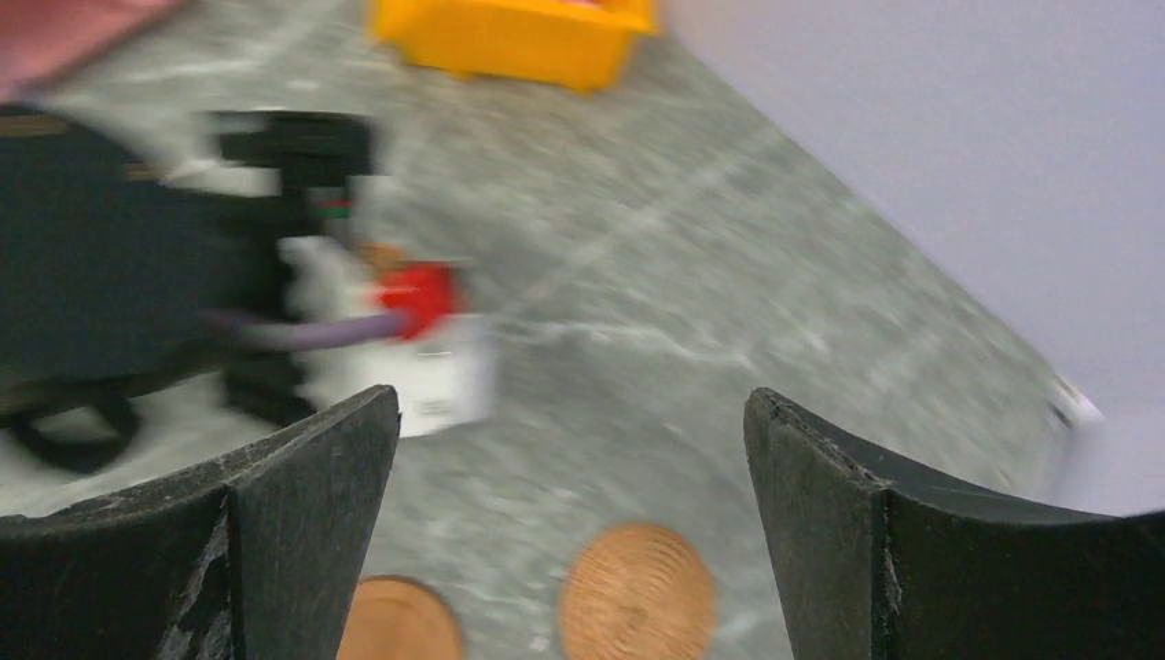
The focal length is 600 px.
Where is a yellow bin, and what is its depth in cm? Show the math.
Pixel: (555, 41)
Edge pixels: (397, 46), (631, 46)
Size in the image = 631 - 397 = 234 px
True size ≈ 15.5 cm
Depth = focal length * true size / size in the image = 600 * 15.5 / 234 = 39.7 cm
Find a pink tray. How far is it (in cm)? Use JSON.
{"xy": [54, 30], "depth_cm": 35.3}
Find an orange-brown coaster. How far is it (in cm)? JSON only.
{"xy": [636, 608], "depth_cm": 35.3}
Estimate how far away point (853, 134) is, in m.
0.47
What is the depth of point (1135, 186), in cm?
38.1
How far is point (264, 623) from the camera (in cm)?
9.0
